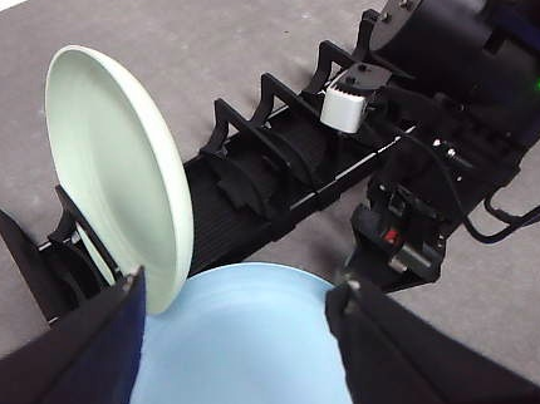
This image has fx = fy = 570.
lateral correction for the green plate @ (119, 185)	left
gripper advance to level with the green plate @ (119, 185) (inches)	12.5
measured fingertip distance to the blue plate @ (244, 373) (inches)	12.7
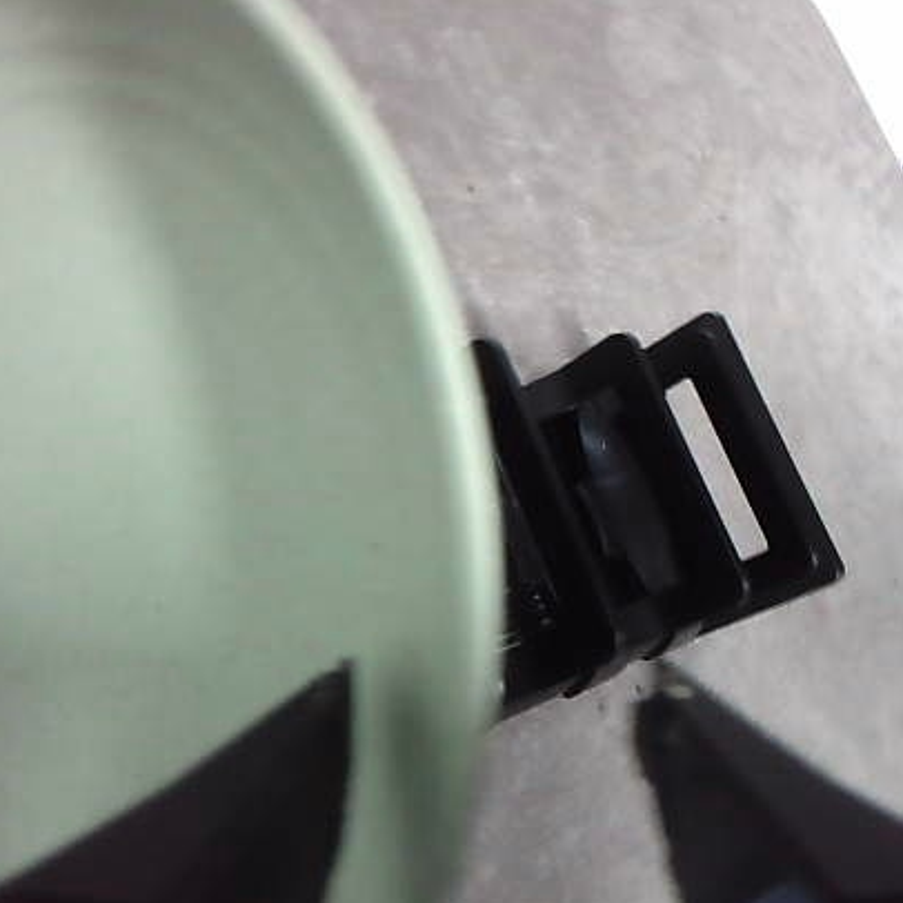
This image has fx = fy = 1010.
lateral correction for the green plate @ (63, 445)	left
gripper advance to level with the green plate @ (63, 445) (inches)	2.4
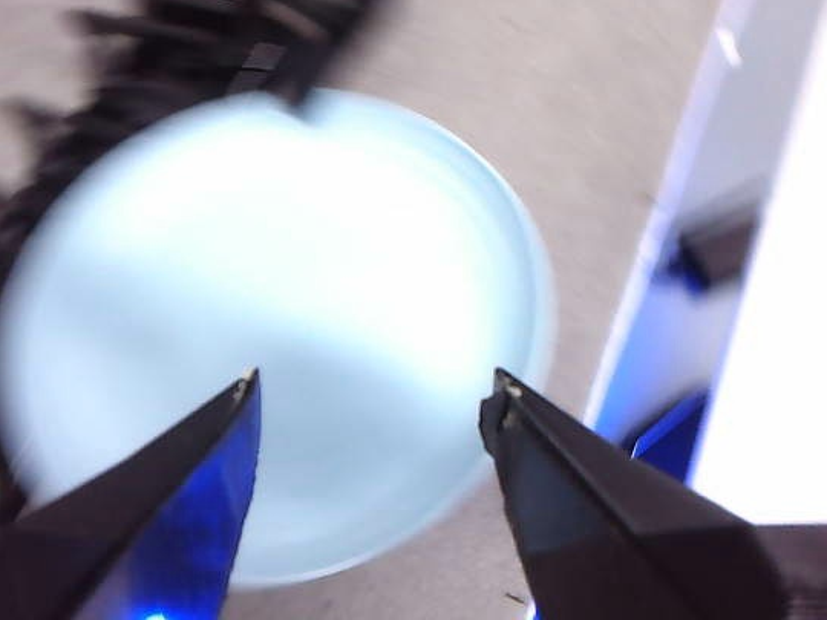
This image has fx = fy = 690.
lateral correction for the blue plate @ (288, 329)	left
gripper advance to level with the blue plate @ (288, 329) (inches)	6.5
